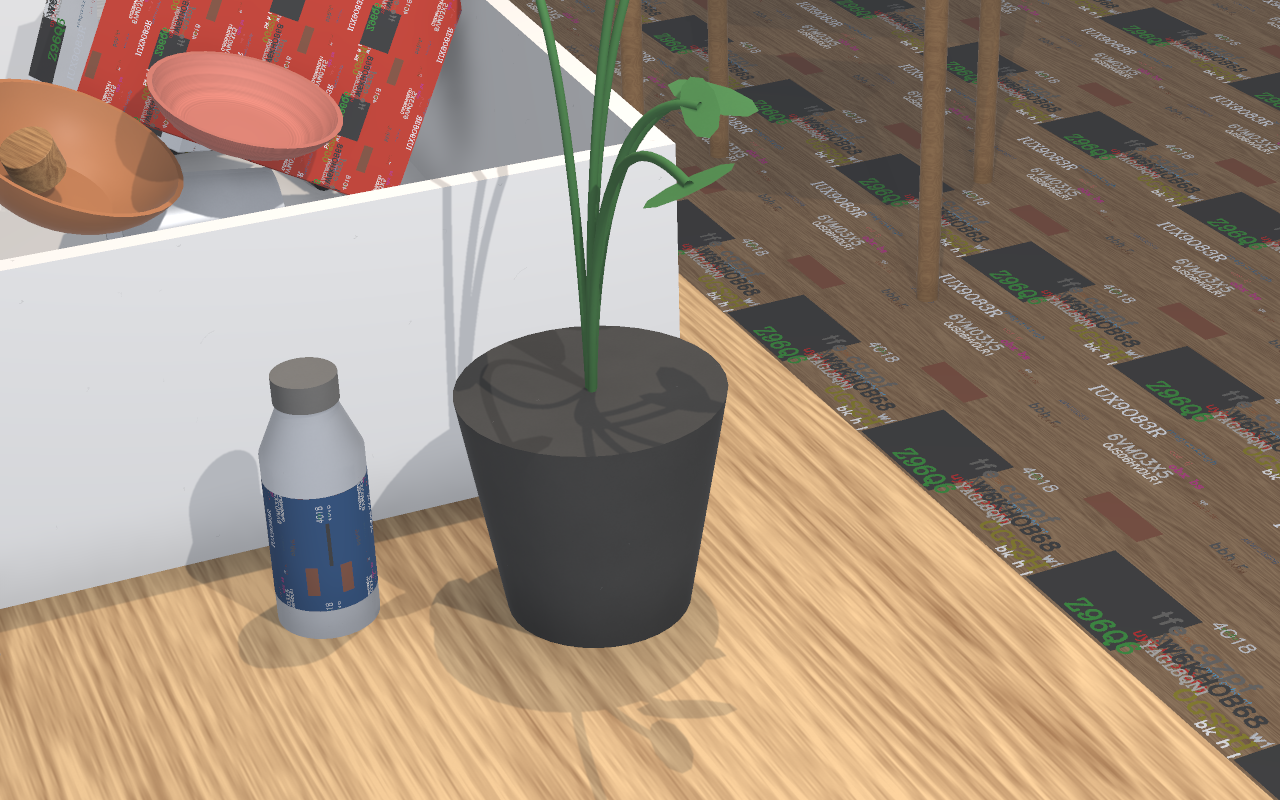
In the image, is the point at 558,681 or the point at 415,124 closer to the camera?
the point at 558,681

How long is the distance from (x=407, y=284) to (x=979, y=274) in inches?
76.84

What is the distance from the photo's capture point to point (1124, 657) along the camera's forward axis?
2234mm

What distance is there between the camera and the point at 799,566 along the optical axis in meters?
1.110

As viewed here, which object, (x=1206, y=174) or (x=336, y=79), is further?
(x=1206, y=174)

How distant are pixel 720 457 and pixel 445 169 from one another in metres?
0.364

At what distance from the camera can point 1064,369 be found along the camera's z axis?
2.748 m

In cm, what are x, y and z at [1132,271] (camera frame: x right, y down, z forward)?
(62.7, -16.3, 297.4)

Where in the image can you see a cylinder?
[33, 159]

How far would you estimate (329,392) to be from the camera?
1024mm

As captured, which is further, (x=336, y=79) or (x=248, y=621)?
(x=336, y=79)

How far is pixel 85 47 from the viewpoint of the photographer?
1.495 m

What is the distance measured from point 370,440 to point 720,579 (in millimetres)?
184

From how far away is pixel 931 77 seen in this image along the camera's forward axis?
277.2 cm

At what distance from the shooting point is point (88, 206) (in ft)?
4.310

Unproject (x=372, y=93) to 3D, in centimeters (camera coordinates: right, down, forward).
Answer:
(-15.8, -18.1, 137.8)

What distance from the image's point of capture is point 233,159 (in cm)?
156.4

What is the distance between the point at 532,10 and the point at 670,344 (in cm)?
291.7
